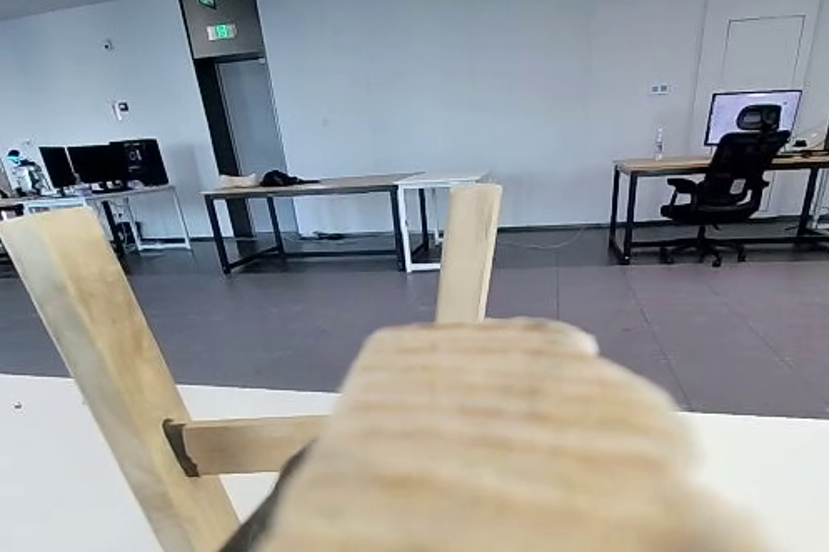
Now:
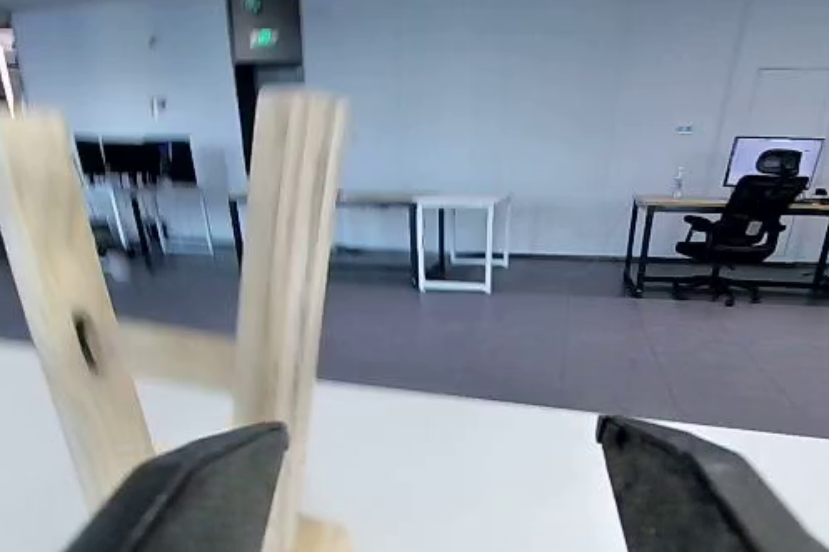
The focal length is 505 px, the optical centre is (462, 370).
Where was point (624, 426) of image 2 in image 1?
on the gripper
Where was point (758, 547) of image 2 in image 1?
on the gripper
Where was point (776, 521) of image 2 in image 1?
on the gripper
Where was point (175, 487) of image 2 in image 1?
on the gripper
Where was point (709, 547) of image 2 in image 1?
on the gripper
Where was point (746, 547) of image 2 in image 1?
on the gripper
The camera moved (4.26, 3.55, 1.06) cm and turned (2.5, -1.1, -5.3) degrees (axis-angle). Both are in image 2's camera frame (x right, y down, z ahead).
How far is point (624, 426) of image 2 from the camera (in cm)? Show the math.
Same point in image 1: it moves with the camera, so can't triangulate
Depth by eye ~ 9.2 cm
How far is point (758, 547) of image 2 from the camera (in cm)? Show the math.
Same point in image 1: it moves with the camera, so can't triangulate
Depth by eye ~ 5.8 cm
